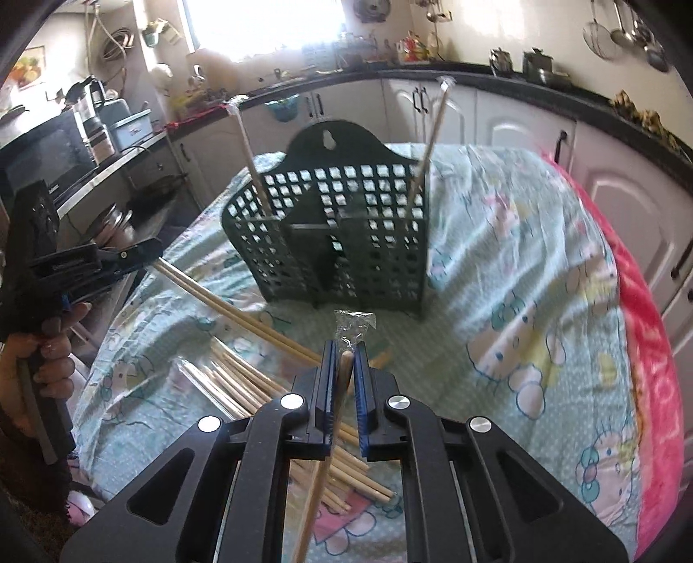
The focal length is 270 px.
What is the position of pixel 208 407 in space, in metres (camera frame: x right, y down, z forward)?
(-0.129, 0.116, 0.209)

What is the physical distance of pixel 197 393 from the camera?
0.221 m

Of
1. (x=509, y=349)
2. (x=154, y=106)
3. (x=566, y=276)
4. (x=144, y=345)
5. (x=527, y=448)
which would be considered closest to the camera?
(x=527, y=448)

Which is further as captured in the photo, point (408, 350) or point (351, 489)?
point (408, 350)

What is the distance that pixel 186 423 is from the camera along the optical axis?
0.198 meters

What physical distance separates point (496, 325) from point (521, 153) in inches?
20.16

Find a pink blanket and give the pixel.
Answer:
(650, 367)

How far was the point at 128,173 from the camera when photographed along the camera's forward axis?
114.0 centimetres

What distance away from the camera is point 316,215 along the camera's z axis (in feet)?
0.802

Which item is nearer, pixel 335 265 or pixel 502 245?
pixel 335 265

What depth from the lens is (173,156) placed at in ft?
3.851

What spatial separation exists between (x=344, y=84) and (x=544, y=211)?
54.06 inches

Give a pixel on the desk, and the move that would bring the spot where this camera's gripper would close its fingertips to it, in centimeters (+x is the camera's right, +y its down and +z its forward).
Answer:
[542,277], offset (21.6, -4.4, 10.4)

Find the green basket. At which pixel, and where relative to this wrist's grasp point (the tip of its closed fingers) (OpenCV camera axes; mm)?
(347, 243), offset (1, -68, 73)

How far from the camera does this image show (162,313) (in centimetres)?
31.4

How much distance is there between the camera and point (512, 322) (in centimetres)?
20.9

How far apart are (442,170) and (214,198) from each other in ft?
4.853

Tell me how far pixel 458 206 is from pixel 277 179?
253 millimetres

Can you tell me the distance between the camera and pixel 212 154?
4.175 ft

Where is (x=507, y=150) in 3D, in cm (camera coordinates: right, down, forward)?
(38.3, -31.4, 48.0)
